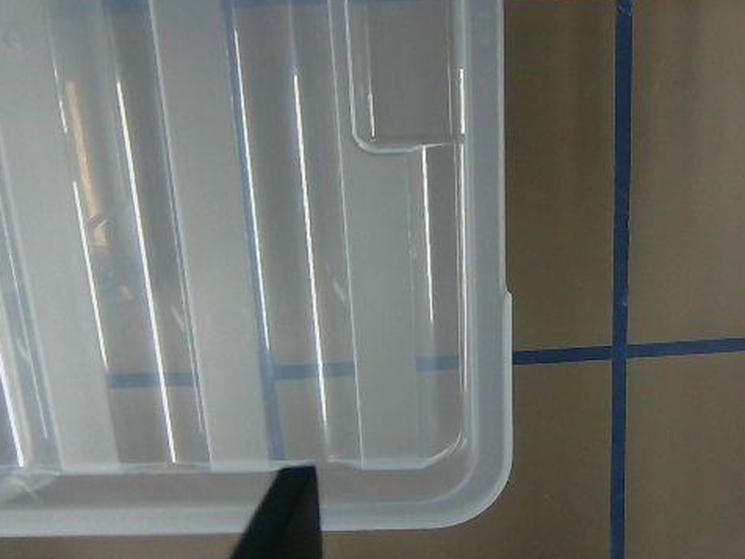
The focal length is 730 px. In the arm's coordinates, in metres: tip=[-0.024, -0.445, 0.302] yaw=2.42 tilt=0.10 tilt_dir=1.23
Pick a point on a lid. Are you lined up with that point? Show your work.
Lid: pixel (240, 58)
Spot straight below the gripper: (495, 269)
Error right in the image ≈ -0.143 m
Error up in the image ≈ 0.098 m
Image right, in the arm's axes = (cos(yaw), sin(yaw)) = (cos(2.42), sin(2.42)) = (-0.751, 0.661)
Image up, in the arm's axes = (-sin(yaw), cos(yaw)) = (-0.661, -0.751)
Move = error right × image right + error up × image up = -0.143 × (-0.751, 0.661) + 0.098 × (-0.661, -0.751) = (0.043, -0.168) m
Target = tip + move = (-0.024, -0.445) + (0.043, -0.168) = (0.019, -0.613) m
Distance to move = √(0.043² + (-0.168)²) = 0.173 m
Lined up (within 0.02 m)? 0.173 ≥ 0.02, so no
